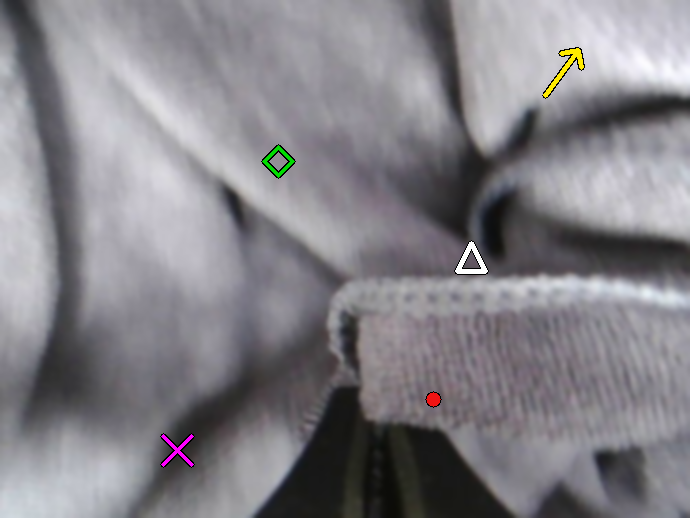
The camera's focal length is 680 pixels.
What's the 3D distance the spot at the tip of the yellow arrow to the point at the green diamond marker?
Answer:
about 5.0 cm
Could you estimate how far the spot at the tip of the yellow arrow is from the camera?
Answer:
about 8.4 cm
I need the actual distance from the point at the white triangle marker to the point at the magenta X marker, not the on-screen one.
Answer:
about 7.0 cm
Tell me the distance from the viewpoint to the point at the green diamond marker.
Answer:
about 11.3 cm
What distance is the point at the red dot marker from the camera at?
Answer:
about 10.2 cm
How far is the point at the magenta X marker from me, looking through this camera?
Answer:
about 13.9 cm
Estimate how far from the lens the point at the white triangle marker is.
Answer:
about 12.0 cm
